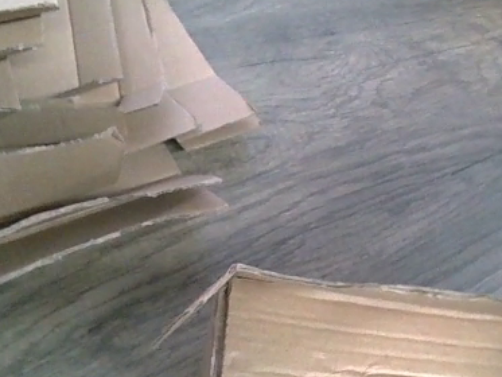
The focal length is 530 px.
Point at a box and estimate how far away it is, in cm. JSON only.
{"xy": [325, 372], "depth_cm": 19.0}
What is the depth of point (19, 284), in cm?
26.8
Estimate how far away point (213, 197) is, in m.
0.286
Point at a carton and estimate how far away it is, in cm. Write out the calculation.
Position in the image: (4, 253)
Opposite edges: (27, 216), (44, 265)
Apparent size = √((44 - 27)² + (265 - 216)²) = 52 px
True size ≈ 2.3 cm
Depth = focal length · true size / apparent size = 530 · 2.3 / 52 = 23.4 cm
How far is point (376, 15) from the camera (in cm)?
47.3
